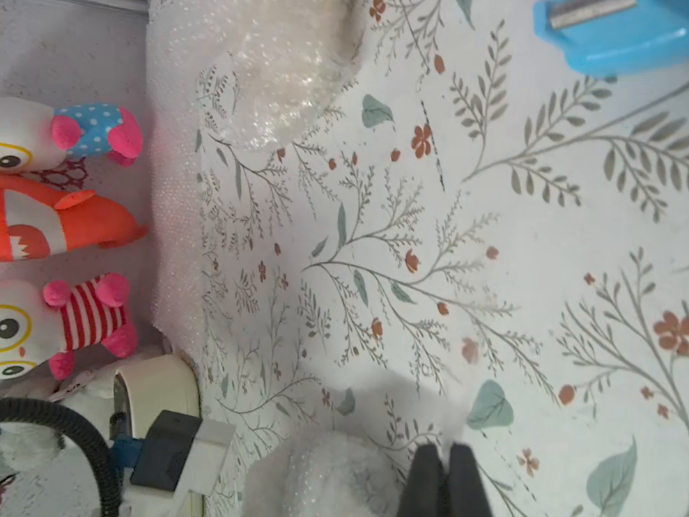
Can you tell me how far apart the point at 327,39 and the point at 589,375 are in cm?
20.9

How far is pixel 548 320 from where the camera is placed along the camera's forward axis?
18.0 centimetres

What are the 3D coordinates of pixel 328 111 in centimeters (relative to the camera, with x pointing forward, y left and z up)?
(31.4, 0.9, 9.2)

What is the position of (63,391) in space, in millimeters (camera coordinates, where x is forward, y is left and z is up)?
(724, 353, -156)

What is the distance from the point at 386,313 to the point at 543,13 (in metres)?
0.19

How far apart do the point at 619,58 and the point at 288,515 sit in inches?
10.98

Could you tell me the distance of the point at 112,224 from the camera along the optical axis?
74.2 cm

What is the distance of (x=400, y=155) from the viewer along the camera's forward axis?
25.2cm

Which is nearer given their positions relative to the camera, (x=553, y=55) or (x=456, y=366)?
(x=553, y=55)

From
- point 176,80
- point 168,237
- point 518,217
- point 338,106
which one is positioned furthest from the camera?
point 168,237

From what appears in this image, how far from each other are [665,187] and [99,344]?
2.530 ft

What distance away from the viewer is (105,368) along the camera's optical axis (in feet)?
2.45

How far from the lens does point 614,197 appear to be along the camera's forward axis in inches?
5.87

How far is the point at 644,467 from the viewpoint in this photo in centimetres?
15.2

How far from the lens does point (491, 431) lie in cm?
21.5

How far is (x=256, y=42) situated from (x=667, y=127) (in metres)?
0.23

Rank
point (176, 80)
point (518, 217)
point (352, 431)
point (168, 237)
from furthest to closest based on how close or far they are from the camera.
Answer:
point (168, 237), point (176, 80), point (352, 431), point (518, 217)

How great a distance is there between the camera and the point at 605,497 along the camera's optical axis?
0.17 metres

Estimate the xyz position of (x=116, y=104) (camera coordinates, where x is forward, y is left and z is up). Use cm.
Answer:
(72.4, 31.0, 20.6)

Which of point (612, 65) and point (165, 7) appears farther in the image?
point (165, 7)

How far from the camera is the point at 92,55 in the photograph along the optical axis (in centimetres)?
76.8

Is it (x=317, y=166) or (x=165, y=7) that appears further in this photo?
(x=165, y=7)

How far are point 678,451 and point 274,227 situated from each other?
1.055 ft
